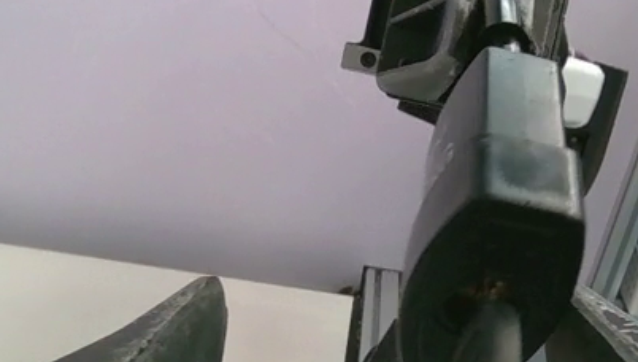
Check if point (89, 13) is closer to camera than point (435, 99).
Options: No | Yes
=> No
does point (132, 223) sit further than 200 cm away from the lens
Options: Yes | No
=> No
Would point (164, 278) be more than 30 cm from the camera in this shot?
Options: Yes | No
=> Yes
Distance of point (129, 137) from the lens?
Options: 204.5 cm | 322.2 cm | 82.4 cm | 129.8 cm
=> 82.4 cm
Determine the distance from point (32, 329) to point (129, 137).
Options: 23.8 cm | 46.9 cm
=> 23.8 cm
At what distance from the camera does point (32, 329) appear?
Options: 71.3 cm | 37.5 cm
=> 71.3 cm
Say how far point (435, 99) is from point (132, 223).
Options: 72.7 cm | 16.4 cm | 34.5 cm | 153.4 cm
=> 72.7 cm
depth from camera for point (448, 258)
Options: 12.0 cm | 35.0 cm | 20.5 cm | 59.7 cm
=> 12.0 cm
